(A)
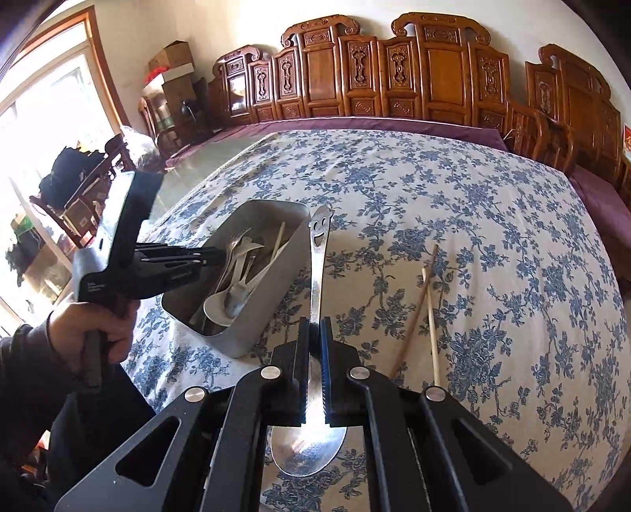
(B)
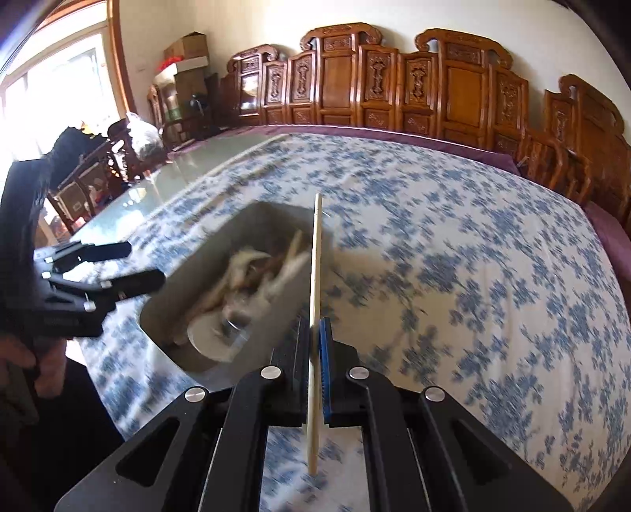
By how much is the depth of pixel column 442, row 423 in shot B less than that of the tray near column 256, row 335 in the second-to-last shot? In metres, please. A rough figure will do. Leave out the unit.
0.20
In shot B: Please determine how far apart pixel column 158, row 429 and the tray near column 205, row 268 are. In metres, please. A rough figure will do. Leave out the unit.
0.23
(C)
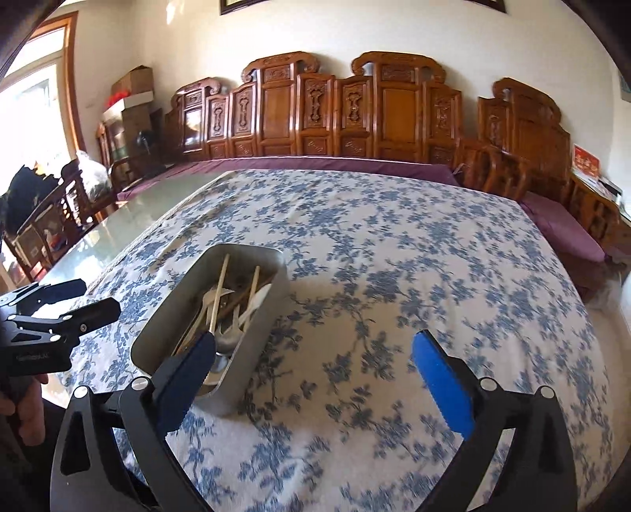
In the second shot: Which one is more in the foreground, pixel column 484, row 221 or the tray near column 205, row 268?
tray near column 205, row 268
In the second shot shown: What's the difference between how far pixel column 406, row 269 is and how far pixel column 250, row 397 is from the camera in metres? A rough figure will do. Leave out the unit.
0.20
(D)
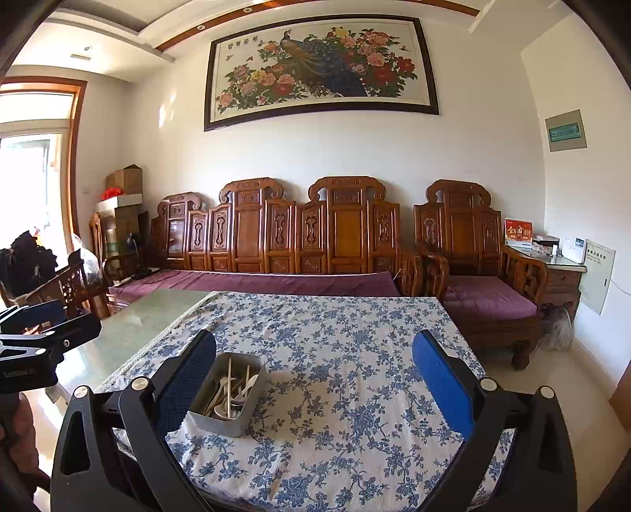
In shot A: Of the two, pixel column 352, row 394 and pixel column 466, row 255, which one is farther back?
pixel column 466, row 255
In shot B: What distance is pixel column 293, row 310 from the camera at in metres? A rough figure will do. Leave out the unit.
0.22
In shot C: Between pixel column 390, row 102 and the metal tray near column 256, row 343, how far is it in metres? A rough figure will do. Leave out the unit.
1.32
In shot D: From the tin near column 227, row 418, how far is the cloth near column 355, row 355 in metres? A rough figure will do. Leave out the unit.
0.37
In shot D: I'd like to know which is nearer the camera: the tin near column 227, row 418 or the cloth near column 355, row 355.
tin
